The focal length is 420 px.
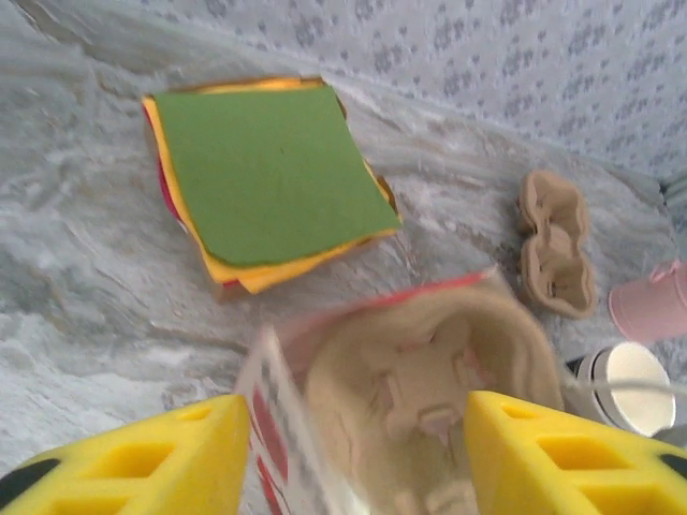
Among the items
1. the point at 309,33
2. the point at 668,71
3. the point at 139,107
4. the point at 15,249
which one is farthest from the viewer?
the point at 668,71

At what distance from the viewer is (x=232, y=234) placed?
37.1 centimetres

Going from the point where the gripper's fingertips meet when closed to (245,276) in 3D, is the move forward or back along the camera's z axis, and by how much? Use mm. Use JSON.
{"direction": "forward", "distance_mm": 262}

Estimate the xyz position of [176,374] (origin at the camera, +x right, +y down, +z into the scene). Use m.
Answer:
(-0.152, 0.103, 0.371)

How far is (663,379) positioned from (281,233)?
0.408 metres

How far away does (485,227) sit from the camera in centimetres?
58.4

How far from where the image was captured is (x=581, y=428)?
0.071 metres

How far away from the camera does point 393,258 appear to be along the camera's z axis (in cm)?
50.7

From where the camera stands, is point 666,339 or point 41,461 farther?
point 666,339

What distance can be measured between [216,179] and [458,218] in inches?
12.87

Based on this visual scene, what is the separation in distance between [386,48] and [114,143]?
371mm

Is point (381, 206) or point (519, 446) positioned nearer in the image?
point (519, 446)

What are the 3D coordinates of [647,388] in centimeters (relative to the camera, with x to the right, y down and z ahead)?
(29.7, 13.0, 41.4)

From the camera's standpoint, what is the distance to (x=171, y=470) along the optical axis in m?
0.060

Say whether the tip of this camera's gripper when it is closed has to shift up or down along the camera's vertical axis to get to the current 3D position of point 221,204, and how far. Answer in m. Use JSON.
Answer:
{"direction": "up", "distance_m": 0.084}

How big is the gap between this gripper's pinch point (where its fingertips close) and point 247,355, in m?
0.327

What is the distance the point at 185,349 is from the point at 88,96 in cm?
28.9

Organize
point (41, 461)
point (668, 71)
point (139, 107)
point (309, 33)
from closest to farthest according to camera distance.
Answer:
1. point (41, 461)
2. point (139, 107)
3. point (309, 33)
4. point (668, 71)

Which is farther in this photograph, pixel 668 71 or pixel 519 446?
pixel 668 71

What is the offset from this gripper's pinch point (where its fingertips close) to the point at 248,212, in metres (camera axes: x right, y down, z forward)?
(-0.094, -0.077, 0.298)

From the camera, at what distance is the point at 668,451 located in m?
0.063

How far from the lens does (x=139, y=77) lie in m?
0.470

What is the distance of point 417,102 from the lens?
24.95 inches

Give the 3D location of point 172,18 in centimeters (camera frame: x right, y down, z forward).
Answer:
(-22.3, -30.2, 52.6)

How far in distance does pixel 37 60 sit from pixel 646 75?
0.788m

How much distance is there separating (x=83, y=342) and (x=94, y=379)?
0.108 feet

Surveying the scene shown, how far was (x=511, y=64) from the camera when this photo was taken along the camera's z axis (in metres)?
0.601
